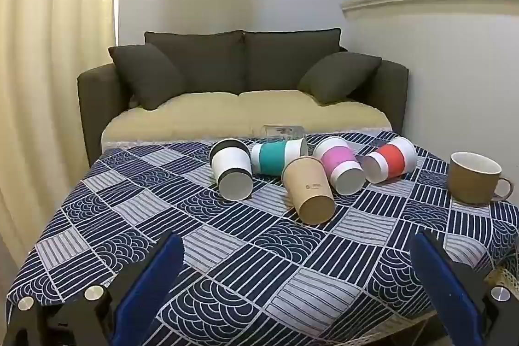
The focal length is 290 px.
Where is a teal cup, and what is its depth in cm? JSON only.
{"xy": [276, 156], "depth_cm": 48.7}
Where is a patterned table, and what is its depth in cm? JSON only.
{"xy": [250, 289], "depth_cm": 26.8}
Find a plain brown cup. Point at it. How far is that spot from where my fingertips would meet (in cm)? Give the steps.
Where the fingertips would meet: pixel (298, 228), depth: about 13.1 cm
Plain brown cup: pixel (308, 190), depth: about 37.3 cm
Forward = object depth - fingertip depth = 37.3 - 13.1 = 24.2 cm
Right of the fingertips: about 1.3 cm
Down from the fingertips: about 1.2 cm
Total distance = sqrt(forward^2 + right^2 + down^2) = sqrt(24.2^2 + 1.3^2 + 1.2^2) = 24.3 cm
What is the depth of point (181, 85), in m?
1.244
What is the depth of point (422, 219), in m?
0.391
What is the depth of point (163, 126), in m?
0.918
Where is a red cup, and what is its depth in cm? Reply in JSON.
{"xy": [388, 160], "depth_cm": 48.8}
